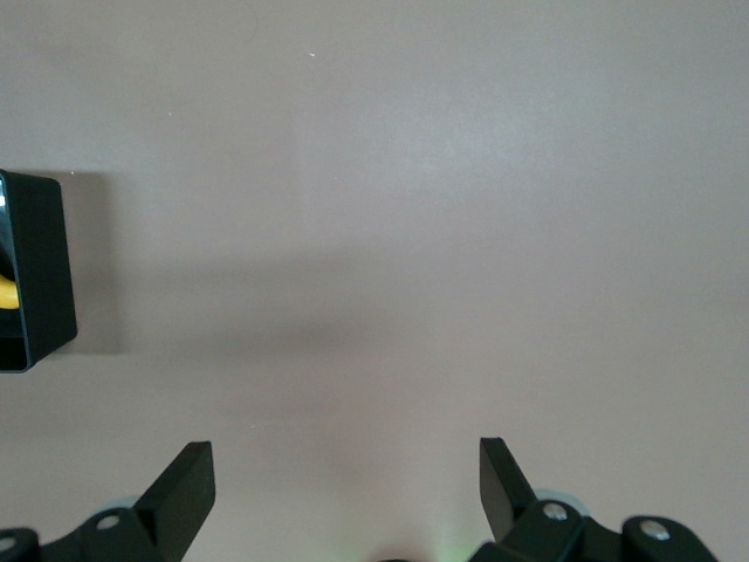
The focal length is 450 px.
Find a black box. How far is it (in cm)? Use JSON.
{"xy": [35, 262], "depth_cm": 53.9}
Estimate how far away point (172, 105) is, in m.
0.582
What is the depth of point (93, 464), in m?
0.686
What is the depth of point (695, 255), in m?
0.601
